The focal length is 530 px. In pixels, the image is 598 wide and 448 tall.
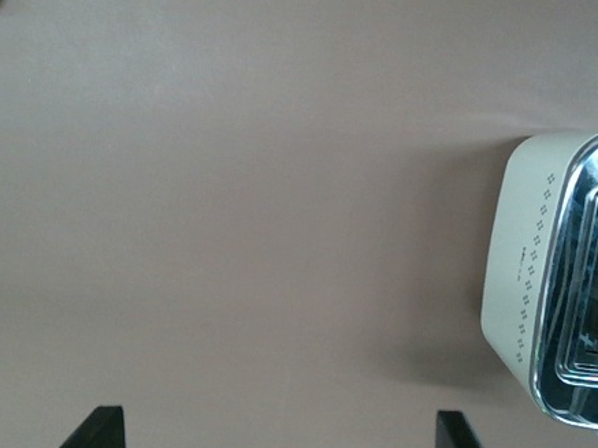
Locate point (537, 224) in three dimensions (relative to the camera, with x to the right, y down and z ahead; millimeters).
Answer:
(205, 1, 446)

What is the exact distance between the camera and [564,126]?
56.5cm

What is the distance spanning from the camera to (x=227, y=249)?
610 millimetres

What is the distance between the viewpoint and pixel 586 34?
0.55 meters

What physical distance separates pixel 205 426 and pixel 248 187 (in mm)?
296

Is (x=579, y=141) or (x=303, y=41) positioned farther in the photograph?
(x=303, y=41)

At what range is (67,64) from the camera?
59.2cm

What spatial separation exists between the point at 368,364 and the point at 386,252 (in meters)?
0.14

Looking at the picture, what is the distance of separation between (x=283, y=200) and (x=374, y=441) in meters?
0.31

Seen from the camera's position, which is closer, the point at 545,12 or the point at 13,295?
the point at 545,12

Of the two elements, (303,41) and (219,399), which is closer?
(303,41)

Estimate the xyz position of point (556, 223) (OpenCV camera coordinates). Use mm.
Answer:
(204, 0, 411)

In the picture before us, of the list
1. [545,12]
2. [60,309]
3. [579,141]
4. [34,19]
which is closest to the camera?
[579,141]

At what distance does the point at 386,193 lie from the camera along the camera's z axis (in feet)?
1.93

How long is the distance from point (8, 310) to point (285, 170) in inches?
14.59

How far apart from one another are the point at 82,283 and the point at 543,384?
50.1cm

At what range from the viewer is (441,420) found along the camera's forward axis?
0.456 ft

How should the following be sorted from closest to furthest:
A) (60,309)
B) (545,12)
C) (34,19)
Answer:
(545,12) < (34,19) < (60,309)

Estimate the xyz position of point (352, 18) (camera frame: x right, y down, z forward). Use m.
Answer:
(0.057, -0.220, 0.564)

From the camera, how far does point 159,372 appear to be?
2.088ft

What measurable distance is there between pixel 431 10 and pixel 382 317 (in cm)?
34.3

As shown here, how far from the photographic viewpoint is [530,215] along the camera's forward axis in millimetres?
468

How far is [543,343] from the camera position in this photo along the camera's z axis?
1.388ft
